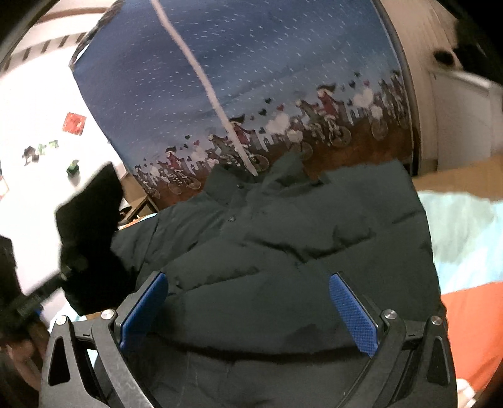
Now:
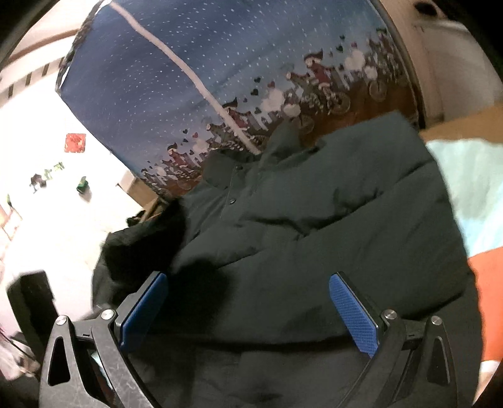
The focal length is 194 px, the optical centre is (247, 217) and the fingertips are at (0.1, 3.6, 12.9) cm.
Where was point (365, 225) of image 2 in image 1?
[357, 260]
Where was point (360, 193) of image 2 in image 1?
[355, 232]
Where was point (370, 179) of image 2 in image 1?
[366, 220]
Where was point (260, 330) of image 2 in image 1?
[259, 341]
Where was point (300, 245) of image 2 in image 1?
[299, 271]
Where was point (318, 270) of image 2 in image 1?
[315, 294]
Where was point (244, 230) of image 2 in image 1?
[246, 250]
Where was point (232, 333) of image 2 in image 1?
[230, 341]
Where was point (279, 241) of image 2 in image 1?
[280, 265]
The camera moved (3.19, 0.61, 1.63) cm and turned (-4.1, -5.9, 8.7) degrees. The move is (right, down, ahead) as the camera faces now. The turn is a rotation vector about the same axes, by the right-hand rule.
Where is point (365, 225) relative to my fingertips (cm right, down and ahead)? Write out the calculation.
Match in image 1: (357, 260)
Lens distortion: too large to triangulate
Depth by eye ≈ 14.4 cm
Right of the camera ≈ 10.1 cm
Down from the camera ≈ 0.7 cm
From the fingertips = (right, down, depth) - fingertips = (10.1, 0.7, 14.4) - (0.1, 3.6, 12.9) = (10.0, -2.9, 1.5) cm
Between the fingers? no
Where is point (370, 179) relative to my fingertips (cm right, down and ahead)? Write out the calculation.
Match in image 1: (366, 220)
Lens distortion: large, but it mostly cancels out here
Without the rotation = (366, 220) rotated by (4.1, 5.9, -8.7) degrees = (394, 185)
Parallax in x = 394 - 370 = 24 px
Pixels from centre = 394 - 247 = 147 px
Depth = (focal length × move right - pixels from centre × move ahead) / parallax = (194 × 3.19 - 147 × 1.63) / 24 = (618.86 - 239.61) / 24 = 379.25 / 24 = 15.8 cm
Right of the camera ≈ 11.9 cm
Down from the camera ≈ -3.7 cm
From the fingertips = (right, down, depth) - fingertips = (11.9, -3.7, 15.8) - (0.1, 3.6, 12.9) = (11.8, -7.3, 2.9) cm
Between the fingers? no
